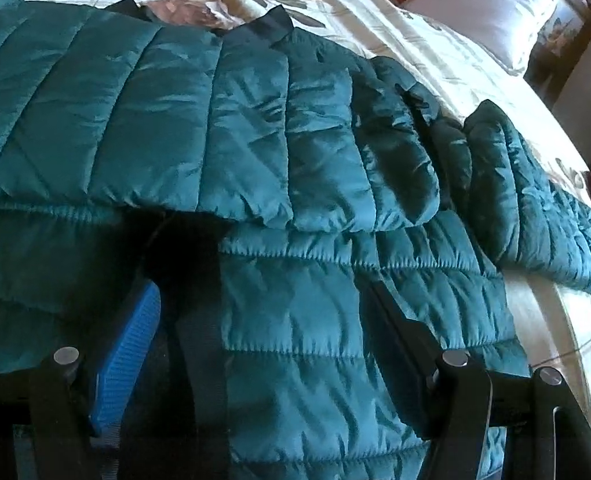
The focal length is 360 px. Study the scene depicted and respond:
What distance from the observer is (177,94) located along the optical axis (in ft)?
0.548

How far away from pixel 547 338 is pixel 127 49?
383mm

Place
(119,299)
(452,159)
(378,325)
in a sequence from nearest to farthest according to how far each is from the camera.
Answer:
(378,325) < (119,299) < (452,159)

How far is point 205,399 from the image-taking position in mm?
124

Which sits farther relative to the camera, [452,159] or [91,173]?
[452,159]

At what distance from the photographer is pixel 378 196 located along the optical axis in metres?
0.199

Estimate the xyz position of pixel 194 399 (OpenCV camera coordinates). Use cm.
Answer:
(-3.7, 6.2, 12.2)

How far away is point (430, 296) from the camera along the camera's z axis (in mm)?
191

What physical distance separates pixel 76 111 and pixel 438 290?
0.215 metres

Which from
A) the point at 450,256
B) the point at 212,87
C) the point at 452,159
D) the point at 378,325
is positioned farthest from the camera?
the point at 452,159

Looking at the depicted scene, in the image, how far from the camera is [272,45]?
265 mm

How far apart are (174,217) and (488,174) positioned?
216 millimetres

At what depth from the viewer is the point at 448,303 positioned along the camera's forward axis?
7.55 inches

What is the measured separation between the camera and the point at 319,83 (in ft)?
0.721

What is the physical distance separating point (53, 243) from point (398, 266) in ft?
0.585

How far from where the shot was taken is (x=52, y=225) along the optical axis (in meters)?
0.133

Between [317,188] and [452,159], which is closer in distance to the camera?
[317,188]

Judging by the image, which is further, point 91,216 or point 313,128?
point 313,128

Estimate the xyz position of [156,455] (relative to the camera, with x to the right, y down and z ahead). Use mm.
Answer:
(-48, 81, 107)

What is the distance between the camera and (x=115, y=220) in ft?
0.481

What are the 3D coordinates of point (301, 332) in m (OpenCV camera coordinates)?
(0.003, 0.040, 0.153)

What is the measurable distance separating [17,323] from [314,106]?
201 millimetres

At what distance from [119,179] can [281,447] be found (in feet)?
0.418
